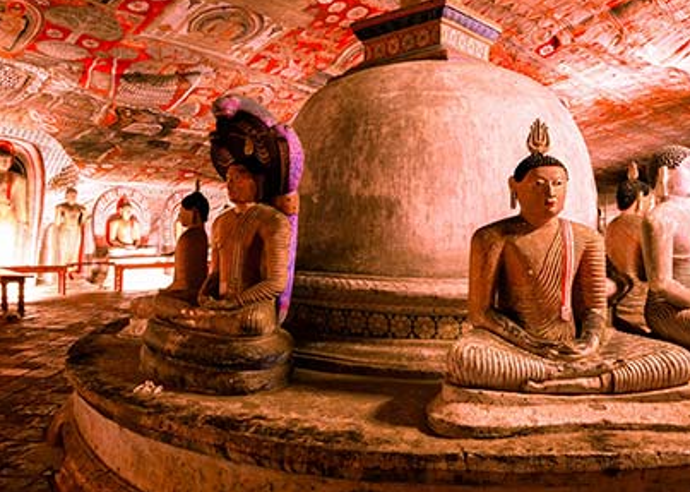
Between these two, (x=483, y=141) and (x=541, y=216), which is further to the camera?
(x=483, y=141)

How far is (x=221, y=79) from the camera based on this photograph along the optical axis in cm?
926

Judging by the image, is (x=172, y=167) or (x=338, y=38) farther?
(x=172, y=167)

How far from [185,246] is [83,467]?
4.95 feet

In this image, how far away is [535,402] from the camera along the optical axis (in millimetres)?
2324

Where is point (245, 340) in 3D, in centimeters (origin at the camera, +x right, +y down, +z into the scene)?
(-50, 47, 279)

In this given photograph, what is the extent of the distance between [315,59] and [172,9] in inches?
102

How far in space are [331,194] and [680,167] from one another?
227cm

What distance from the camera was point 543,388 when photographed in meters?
2.34

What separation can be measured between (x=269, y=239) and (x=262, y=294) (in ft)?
0.98

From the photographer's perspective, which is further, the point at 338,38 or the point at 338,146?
the point at 338,38

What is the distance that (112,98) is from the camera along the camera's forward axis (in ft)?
30.1

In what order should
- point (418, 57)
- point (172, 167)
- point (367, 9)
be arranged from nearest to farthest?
point (418, 57) → point (367, 9) → point (172, 167)

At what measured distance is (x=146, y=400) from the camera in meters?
2.58

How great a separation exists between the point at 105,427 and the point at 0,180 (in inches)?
363

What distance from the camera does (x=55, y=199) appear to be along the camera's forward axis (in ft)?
38.7

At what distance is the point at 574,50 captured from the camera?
33.5 feet

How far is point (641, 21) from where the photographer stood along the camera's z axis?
31.8ft

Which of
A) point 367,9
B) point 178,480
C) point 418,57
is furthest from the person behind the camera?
point 367,9

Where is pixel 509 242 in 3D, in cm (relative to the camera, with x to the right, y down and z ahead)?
(79, -2, 267)

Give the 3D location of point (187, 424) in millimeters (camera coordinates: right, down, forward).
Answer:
(-656, 732, 2313)

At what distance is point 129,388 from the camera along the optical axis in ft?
9.07

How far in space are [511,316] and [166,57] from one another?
760cm
